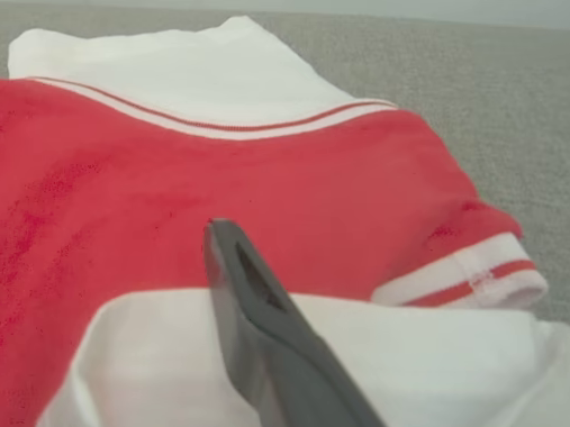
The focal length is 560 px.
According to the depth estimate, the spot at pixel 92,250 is 15.5 centimeters from the camera.
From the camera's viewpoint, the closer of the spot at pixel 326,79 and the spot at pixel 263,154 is the spot at pixel 263,154.
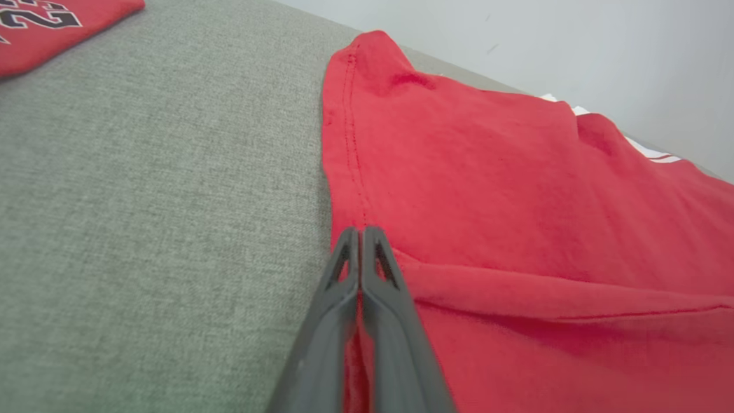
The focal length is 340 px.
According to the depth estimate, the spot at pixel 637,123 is 65.5 centimeters from the camera.
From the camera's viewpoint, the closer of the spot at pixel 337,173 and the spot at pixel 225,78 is the spot at pixel 337,173.
